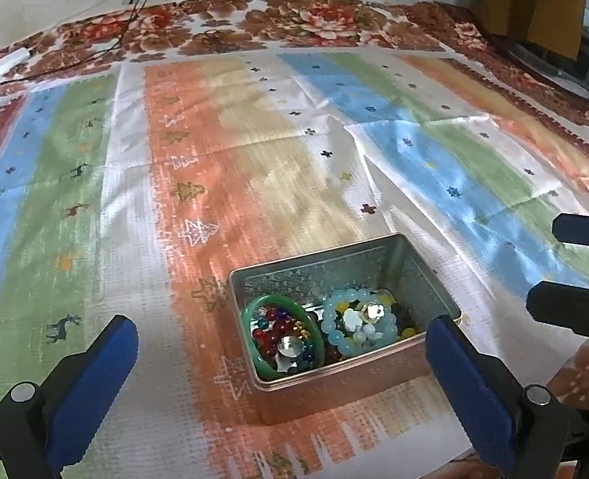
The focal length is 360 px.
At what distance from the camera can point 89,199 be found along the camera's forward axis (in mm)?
367

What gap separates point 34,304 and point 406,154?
48.8 centimetres

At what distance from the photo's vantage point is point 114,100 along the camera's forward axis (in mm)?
557

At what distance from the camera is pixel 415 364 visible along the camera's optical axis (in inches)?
8.91

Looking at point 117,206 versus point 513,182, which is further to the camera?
point 513,182

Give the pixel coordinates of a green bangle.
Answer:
(275, 303)

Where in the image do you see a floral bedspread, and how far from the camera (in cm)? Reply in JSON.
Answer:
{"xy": [275, 18], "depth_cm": 90.1}

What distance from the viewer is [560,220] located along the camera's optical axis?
7.10 inches

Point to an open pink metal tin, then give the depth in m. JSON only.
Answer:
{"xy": [336, 375], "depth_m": 0.191}

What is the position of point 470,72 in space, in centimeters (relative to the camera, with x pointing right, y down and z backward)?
(51.5, -47.3, -85.9)

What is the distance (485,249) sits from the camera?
1.157 ft

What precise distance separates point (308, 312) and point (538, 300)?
0.191 m

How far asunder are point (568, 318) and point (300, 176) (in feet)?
1.164

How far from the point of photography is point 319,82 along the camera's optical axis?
64.9 centimetres

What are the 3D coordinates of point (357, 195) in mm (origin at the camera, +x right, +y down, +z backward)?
(73, -51, -409)

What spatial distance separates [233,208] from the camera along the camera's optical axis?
1.244ft

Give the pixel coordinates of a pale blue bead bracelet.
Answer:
(333, 332)

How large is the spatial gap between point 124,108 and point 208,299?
16.70 inches

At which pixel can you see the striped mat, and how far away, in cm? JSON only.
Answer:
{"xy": [217, 163], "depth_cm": 43.8}

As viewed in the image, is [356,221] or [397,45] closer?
[356,221]

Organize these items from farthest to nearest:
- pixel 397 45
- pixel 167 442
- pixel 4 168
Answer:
1. pixel 397 45
2. pixel 4 168
3. pixel 167 442

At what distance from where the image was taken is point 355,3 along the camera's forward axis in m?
0.995
